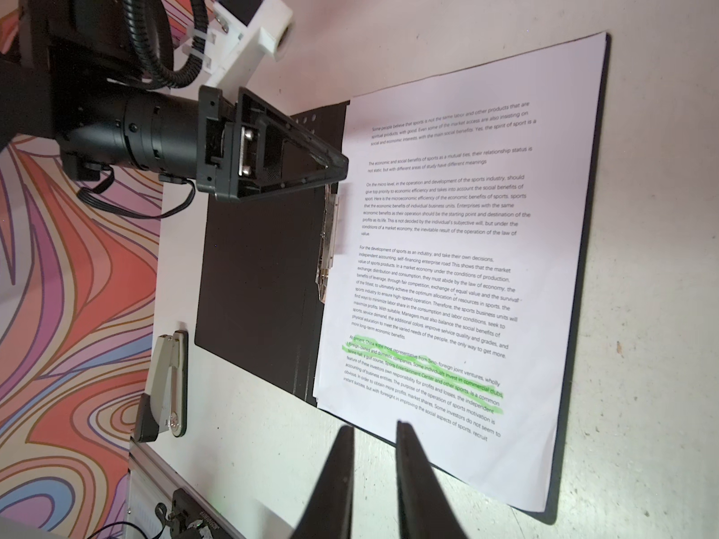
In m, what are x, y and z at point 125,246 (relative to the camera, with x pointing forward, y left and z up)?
(0.602, 0.449, 0.042)

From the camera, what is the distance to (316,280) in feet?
1.099

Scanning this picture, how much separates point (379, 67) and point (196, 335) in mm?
434

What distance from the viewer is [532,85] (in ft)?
0.706

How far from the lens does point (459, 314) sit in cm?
23.8

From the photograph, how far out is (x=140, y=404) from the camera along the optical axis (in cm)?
46.6

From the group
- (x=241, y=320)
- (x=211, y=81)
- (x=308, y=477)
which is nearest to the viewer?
(x=211, y=81)

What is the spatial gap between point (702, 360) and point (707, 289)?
0.036 metres

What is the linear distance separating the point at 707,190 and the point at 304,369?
344 millimetres

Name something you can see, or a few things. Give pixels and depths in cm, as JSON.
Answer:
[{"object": "metal clip", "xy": [330, 234], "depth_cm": 32.5}]

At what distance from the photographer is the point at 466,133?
0.794 feet

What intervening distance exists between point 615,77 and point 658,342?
0.156 m

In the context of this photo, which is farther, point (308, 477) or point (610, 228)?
point (308, 477)

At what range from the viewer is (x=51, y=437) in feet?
1.753

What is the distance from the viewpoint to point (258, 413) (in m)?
0.386

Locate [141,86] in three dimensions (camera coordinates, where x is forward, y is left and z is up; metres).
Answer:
(0.238, 0.165, 0.131)

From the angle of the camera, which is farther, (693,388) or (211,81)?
(211,81)

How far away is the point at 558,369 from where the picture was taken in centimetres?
19.6
